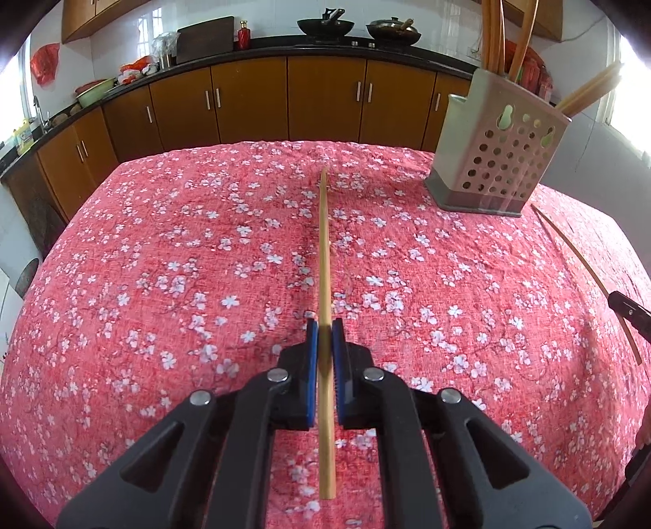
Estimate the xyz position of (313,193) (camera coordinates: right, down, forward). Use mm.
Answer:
(-10, -66, 223)

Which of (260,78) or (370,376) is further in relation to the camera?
(260,78)

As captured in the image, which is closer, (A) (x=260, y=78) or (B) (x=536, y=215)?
(B) (x=536, y=215)

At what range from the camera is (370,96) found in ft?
3.388

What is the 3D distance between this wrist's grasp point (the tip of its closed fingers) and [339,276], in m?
0.044

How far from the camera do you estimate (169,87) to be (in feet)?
2.773

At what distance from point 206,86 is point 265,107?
334 mm

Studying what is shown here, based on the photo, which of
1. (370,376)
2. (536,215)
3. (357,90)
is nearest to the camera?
(370,376)

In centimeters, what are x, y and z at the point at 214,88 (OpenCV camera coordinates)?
(-54.4, -87.5, 91.2)

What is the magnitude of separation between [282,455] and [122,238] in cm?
22.3

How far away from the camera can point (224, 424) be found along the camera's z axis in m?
0.061

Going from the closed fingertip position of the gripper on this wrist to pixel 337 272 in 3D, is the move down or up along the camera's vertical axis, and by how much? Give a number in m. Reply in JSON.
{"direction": "up", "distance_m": 0.030}

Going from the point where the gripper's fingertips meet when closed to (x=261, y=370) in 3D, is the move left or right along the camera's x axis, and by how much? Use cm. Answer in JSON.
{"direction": "left", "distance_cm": 3.3}

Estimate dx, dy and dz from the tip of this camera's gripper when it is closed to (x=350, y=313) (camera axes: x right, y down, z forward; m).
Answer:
(0.015, -0.006, 0.016)

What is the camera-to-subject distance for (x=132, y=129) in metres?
0.965

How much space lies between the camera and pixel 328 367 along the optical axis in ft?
0.338

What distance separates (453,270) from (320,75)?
3.909 ft

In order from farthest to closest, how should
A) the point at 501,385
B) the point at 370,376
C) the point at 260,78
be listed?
the point at 260,78 → the point at 501,385 → the point at 370,376

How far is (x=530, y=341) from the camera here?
131mm

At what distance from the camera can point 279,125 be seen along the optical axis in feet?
3.723

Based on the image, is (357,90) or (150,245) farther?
(357,90)

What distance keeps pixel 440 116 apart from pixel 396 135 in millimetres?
294

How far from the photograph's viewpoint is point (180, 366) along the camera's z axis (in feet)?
0.381

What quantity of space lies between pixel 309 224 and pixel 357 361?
0.431 ft

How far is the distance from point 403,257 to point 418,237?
31 mm

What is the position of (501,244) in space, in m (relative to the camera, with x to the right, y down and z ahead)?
(0.169, -0.020, 0.196)

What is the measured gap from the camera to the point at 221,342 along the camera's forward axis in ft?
0.423
